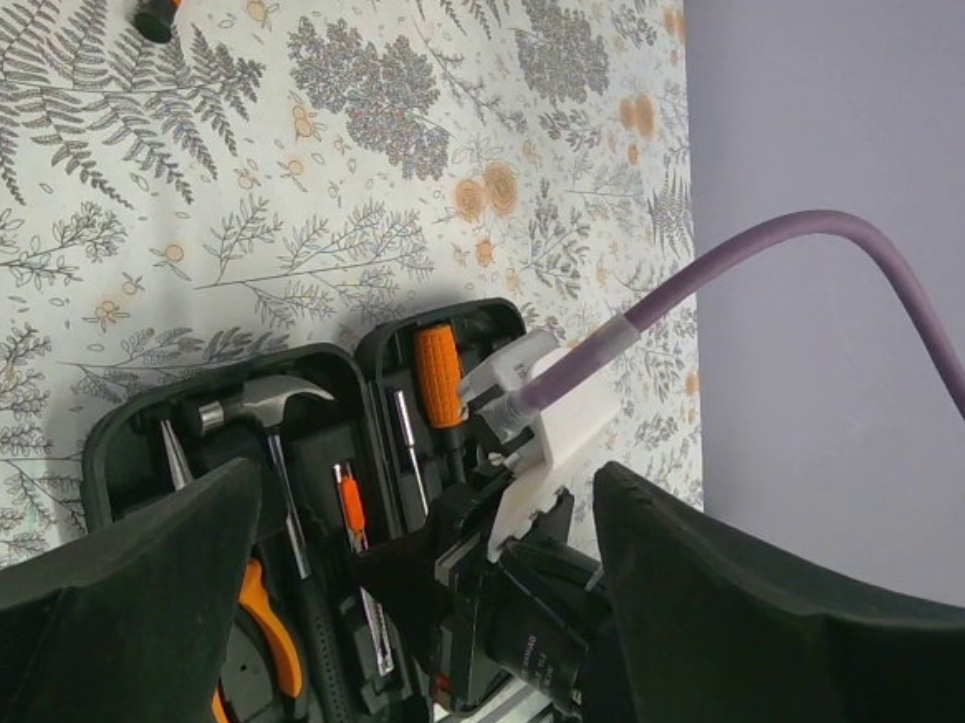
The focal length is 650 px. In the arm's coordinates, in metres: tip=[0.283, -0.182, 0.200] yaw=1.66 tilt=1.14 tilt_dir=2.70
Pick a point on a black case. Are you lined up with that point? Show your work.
Black case: at (353, 429)
Going straight down, the gripper lands at: (118, 441)
Offset right in the picture ≈ 0.116 m
Offset up in the picture ≈ 0.003 m
Picture right, in the arm's axes = (cos(yaw), sin(yaw)) = (cos(1.66), sin(1.66)) = (-0.089, 0.996)
Picture up, in the arm's axes = (-sin(yaw), cos(yaw)) = (-0.996, -0.089)
Move = offset right × picture right + offset up × picture up = 0.116 × (-0.089, 0.996) + 0.003 × (-0.996, -0.089) = (-0.013, 0.115) m
Target = tip + move = (0.283, -0.182) + (-0.013, 0.115) = (0.270, -0.067) m
Length of the move = √((-0.013)² + 0.115²) = 0.116 m
Lined up (within 0.02 m)? 0.116 ≥ 0.02, so no
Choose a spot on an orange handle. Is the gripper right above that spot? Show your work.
Orange handle: at (432, 343)
Going straight down, the gripper lands at: (118, 441)
Offset right in the picture ≈ 0.176 m
Offset up in the picture ≈ 0.052 m
Picture right, in the arm's axes = (cos(yaw), sin(yaw)) = (cos(1.66), sin(1.66)) = (-0.089, 0.996)
Picture up, in the arm's axes = (-sin(yaw), cos(yaw)) = (-0.996, -0.089)
Move = offset right × picture right + offset up × picture up = 0.176 × (-0.089, 0.996) + 0.052 × (-0.996, -0.089) = (-0.067, 0.171) m
Target = tip + move = (0.283, -0.182) + (-0.067, 0.171) = (0.216, -0.011) m
Length of the move = √((-0.067)² + 0.171²) = 0.184 m
Lined up (within 0.02 m)? 0.184 ≥ 0.02, so no
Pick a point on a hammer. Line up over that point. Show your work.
Hammer: at (260, 404)
Going straight down, the gripper lands at: (118, 441)
Offset right in the picture ≈ 0.062 m
Offset up in the picture ≈ 0.016 m
Picture right, in the arm's axes = (cos(yaw), sin(yaw)) = (cos(1.66), sin(1.66)) = (-0.089, 0.996)
Picture up, in the arm's axes = (-sin(yaw), cos(yaw)) = (-0.996, -0.089)
Move = offset right × picture right + offset up × picture up = 0.062 × (-0.089, 0.996) + 0.016 × (-0.996, -0.089) = (-0.021, 0.060) m
Target = tip + move = (0.283, -0.182) + (-0.021, 0.060) = (0.262, -0.122) m
Length of the move = √((-0.021)² + 0.060²) = 0.064 m
Already lined up (within 0.02 m)? 0.064 ≥ 0.02, so no
